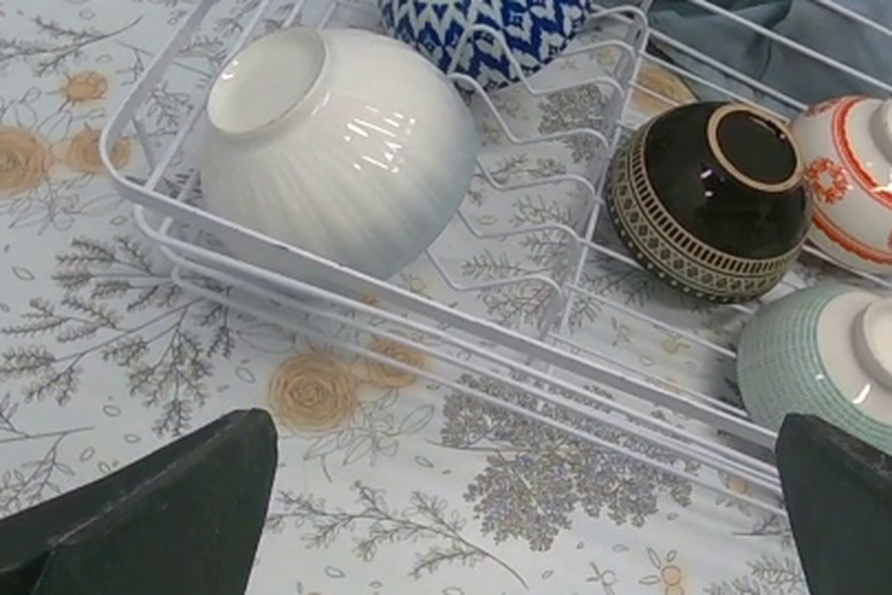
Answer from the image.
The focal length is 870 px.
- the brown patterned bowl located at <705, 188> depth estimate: 0.413 metres.
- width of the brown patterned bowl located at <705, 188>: 0.101 metres.
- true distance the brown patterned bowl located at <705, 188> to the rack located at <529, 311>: 0.107 metres.
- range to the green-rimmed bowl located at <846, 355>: 0.397 metres.
